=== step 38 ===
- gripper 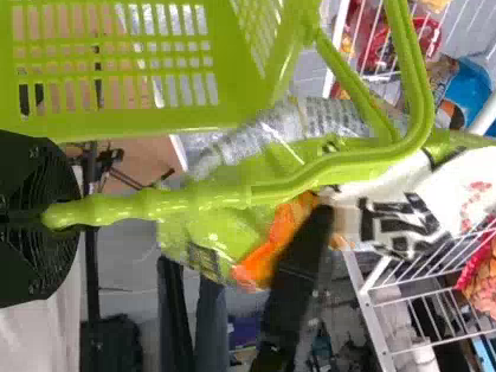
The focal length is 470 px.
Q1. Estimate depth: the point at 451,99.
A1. 25.3 inches

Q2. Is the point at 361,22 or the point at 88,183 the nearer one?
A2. the point at 361,22

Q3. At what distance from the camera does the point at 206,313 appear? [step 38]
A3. 81.4 inches

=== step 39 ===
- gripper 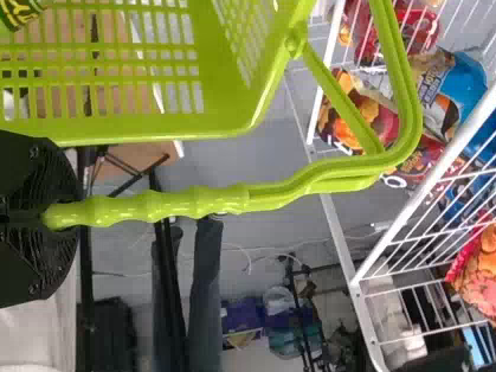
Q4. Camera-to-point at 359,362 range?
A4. 111.5 inches

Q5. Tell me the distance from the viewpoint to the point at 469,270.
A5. 26.1 inches

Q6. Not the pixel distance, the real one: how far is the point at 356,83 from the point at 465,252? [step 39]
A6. 11.6 inches

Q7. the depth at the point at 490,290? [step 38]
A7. 25.1 inches

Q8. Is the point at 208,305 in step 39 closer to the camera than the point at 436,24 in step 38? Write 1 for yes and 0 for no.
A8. 0

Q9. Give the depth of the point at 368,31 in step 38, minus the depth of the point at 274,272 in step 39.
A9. -109.3 inches

